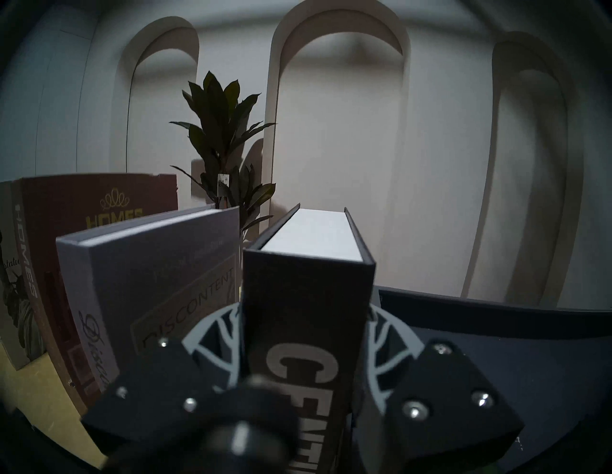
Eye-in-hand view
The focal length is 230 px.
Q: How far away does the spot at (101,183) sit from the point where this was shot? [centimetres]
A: 17.6 cm
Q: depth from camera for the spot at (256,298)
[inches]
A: 3.6 in
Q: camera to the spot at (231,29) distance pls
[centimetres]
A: 122.9 cm
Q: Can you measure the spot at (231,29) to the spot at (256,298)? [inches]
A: 70.4 in
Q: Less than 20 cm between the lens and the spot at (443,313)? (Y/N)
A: N
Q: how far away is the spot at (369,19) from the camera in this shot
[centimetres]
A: 125.0 cm
